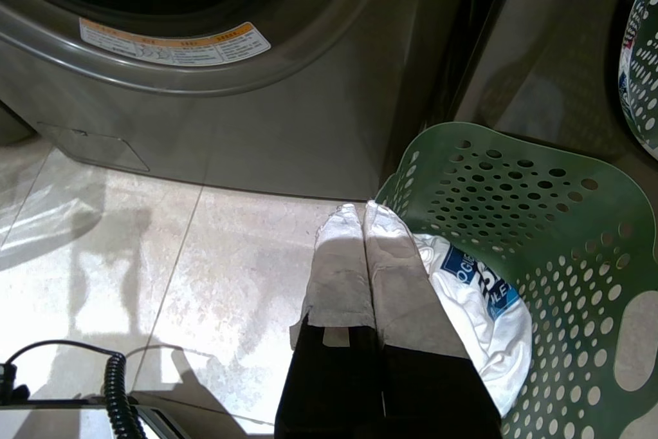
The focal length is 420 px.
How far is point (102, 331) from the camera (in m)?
0.722
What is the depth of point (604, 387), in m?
0.414
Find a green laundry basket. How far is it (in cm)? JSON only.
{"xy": [563, 271], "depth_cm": 58.5}
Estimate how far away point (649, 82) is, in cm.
36.8
